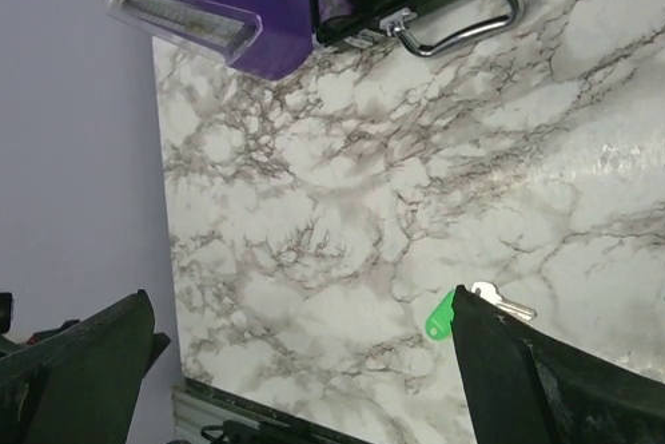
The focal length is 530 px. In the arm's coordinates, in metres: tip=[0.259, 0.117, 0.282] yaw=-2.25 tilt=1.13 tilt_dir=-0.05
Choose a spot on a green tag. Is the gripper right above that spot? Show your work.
Green tag: at (439, 322)
Going straight down, the gripper lands at: (660, 246)
Error right in the picture ≈ -0.160 m
Error up in the picture ≈ -0.071 m
Picture right, in the arm's axes = (cos(yaw), sin(yaw)) = (cos(-2.25), sin(-2.25)) = (-0.628, -0.778)
Picture up, in the arm's axes = (-sin(yaw), cos(yaw)) = (0.778, -0.628)
Move = error right × picture right + error up × picture up = -0.160 × (-0.628, -0.778) + (-0.071) × (0.778, -0.628) = (0.045, 0.169) m
Target = tip + move = (0.259, 0.117) + (0.045, 0.169) = (0.304, 0.286) m
Length of the move = √(0.045² + 0.169²) = 0.175 m
Lined up (within 0.02 m)? 0.175 ≥ 0.02, so no
